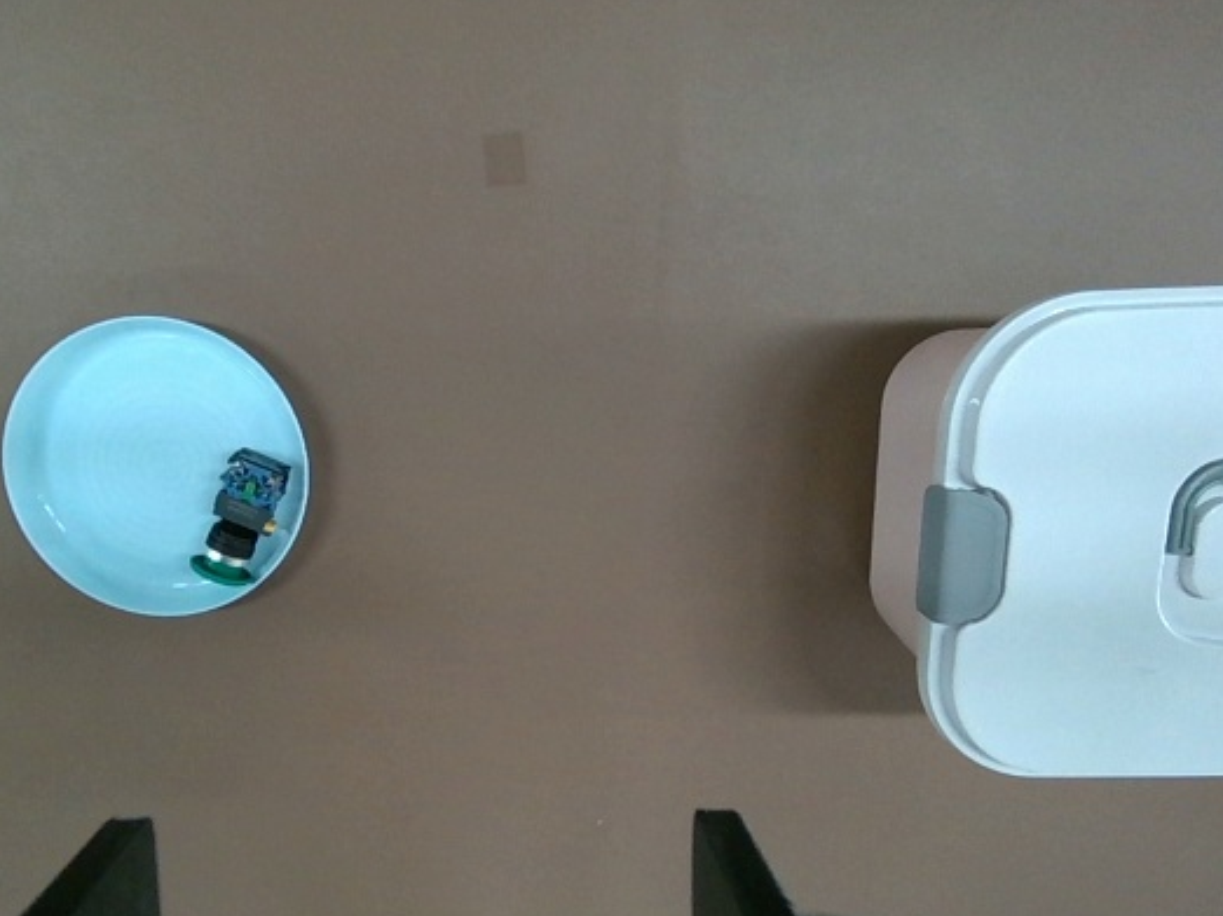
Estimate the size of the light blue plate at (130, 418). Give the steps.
True size: about 18.4 cm
Edge pixels: (3, 466), (308, 466)
Size in the image = 308 - 3 = 305 px
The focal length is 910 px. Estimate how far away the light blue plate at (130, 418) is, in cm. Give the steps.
Distance = focal length * true size / size in the image = 910 * 18.4 / 305 = 54.9 cm
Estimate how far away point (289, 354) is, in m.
0.551
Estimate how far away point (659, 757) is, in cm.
60.5
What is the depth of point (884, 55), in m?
0.515
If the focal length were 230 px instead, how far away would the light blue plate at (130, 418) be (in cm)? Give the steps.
Distance = focal length * true size / size in the image = 230 * 18.4 / 305 = 13.9 cm
